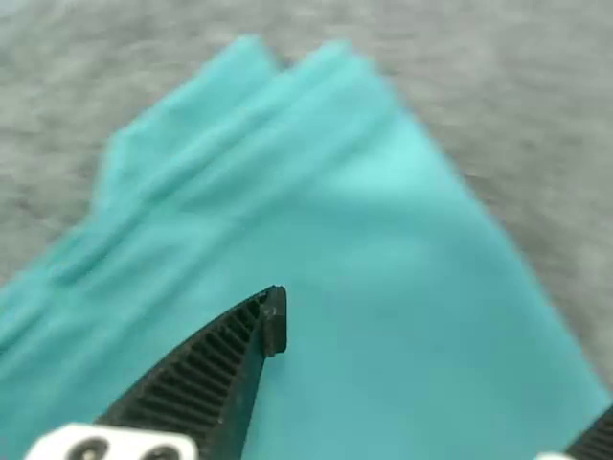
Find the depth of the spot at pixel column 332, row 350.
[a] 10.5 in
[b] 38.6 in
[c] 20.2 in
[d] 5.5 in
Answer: [d]
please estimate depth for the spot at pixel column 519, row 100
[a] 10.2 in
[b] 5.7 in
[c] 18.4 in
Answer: [b]
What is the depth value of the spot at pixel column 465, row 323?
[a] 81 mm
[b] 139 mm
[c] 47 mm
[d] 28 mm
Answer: [b]
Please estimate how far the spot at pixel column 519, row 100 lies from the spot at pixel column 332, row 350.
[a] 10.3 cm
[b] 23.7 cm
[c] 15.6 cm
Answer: [a]
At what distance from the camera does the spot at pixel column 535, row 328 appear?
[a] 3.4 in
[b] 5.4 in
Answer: [b]
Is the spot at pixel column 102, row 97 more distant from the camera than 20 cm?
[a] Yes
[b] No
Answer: [b]
